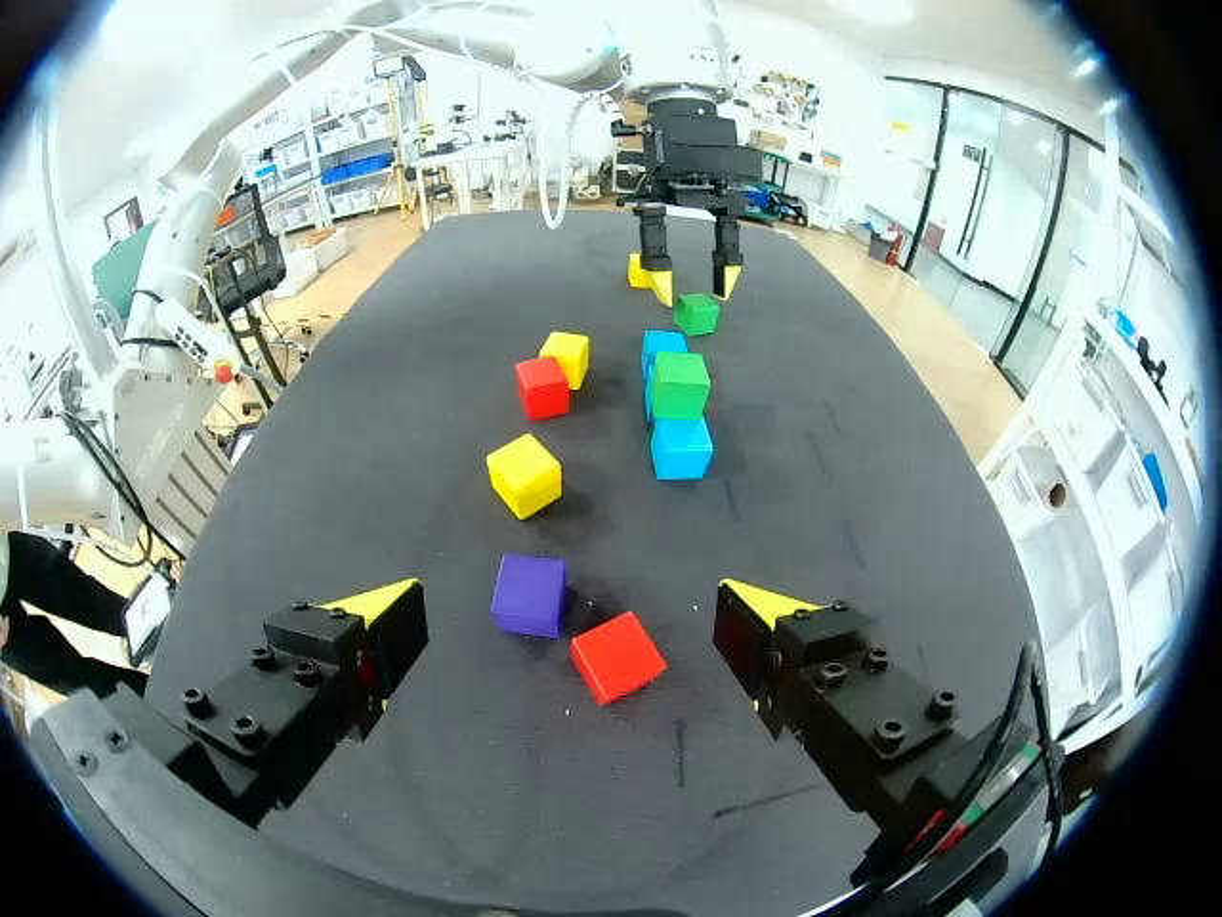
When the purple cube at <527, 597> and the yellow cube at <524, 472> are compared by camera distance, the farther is the yellow cube.
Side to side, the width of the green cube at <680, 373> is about 34 mm.
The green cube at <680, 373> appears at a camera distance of 228 mm.
